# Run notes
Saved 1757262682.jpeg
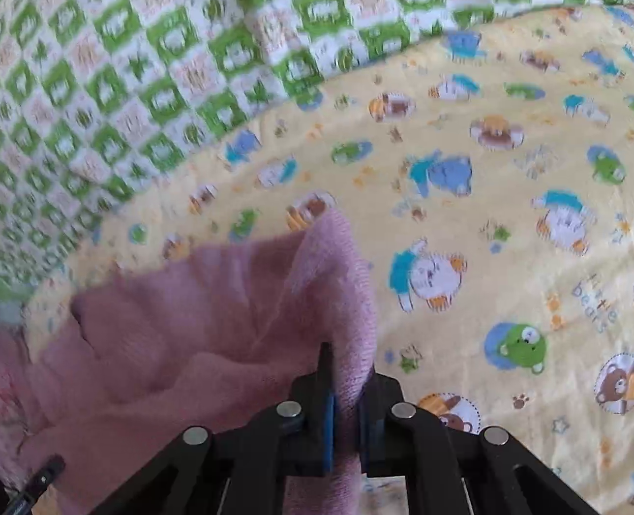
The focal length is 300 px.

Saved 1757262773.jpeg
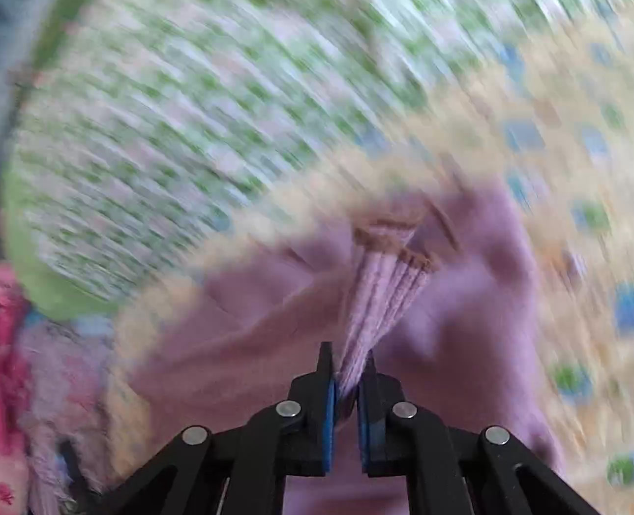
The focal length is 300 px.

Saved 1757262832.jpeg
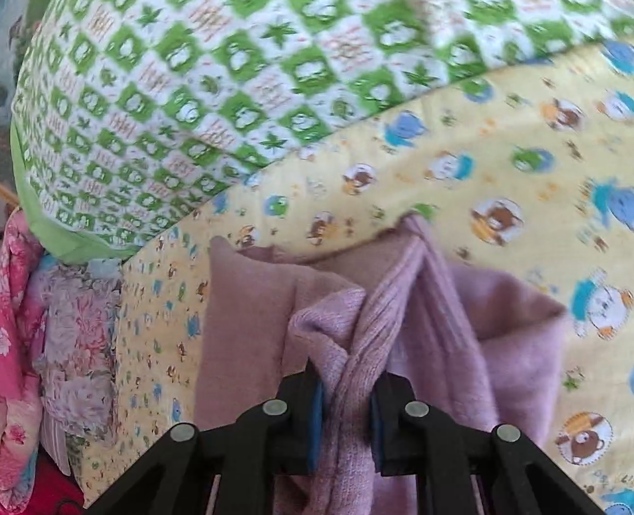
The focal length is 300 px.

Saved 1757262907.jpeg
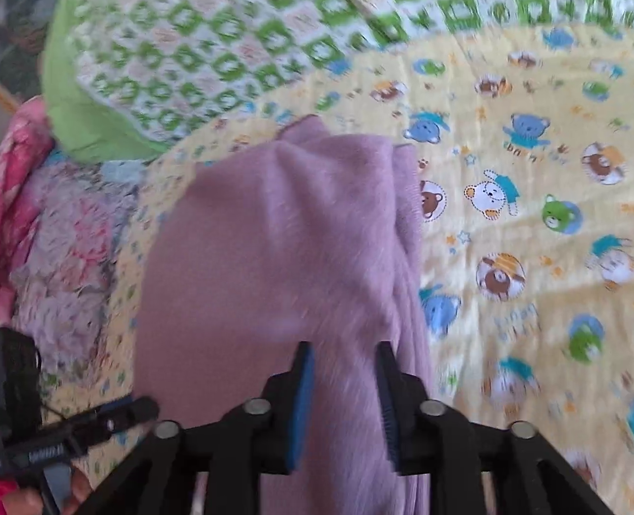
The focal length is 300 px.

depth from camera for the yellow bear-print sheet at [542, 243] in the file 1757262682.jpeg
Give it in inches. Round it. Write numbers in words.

Four inches.

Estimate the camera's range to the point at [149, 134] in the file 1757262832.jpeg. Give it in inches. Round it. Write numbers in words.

Eleven inches.

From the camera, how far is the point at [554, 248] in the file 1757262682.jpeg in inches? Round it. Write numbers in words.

Four inches.

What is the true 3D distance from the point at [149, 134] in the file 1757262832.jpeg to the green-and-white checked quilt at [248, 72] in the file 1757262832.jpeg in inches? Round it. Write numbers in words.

Five inches.

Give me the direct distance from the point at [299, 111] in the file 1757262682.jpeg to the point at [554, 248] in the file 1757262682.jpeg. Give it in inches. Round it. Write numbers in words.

Eight inches.

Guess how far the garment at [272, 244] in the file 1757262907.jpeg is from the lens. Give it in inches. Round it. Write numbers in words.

Seven inches.

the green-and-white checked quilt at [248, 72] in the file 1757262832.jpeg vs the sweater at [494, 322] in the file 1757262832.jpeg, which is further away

The green-and-white checked quilt.

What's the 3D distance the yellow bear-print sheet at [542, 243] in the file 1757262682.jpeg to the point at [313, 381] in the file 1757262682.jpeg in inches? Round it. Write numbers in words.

Five inches.

